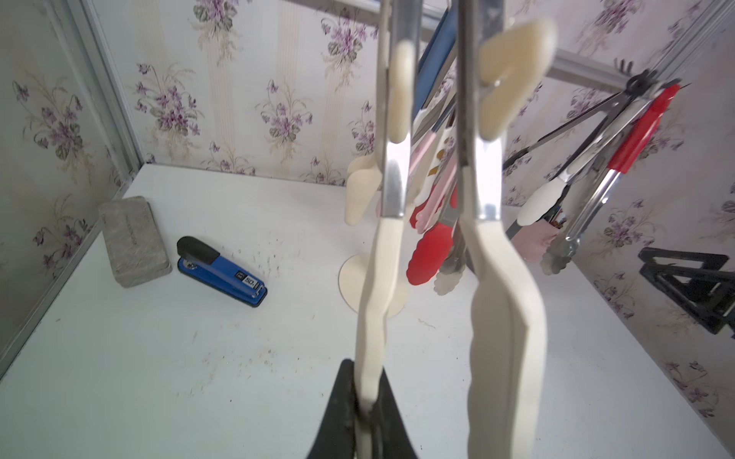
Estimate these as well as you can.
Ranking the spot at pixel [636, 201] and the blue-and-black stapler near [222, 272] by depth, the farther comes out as the spot at pixel [636, 201].
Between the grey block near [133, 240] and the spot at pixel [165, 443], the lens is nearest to the spot at pixel [165, 443].
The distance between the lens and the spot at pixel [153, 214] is 48.8 cm.
